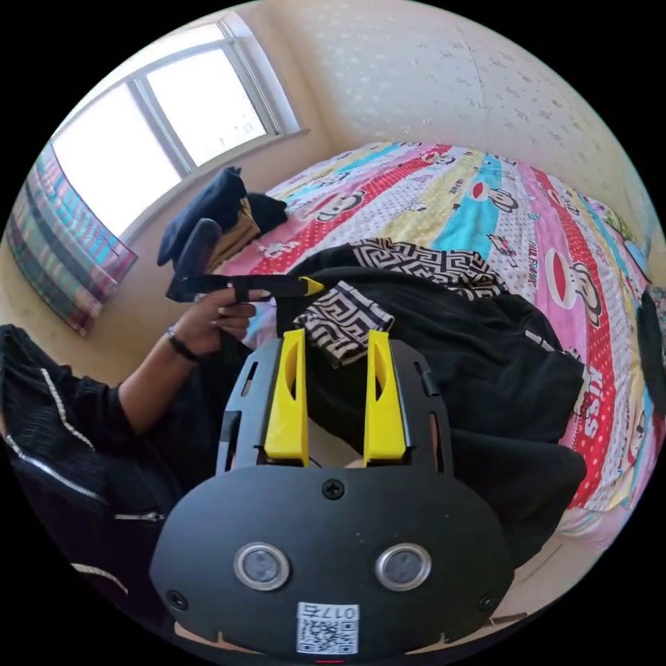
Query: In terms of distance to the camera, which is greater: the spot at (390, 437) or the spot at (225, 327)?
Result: the spot at (225, 327)
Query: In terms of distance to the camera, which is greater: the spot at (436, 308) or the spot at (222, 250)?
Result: the spot at (222, 250)
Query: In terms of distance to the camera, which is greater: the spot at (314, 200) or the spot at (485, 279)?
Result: the spot at (314, 200)
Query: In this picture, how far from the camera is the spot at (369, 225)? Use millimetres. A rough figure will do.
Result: about 382 millimetres
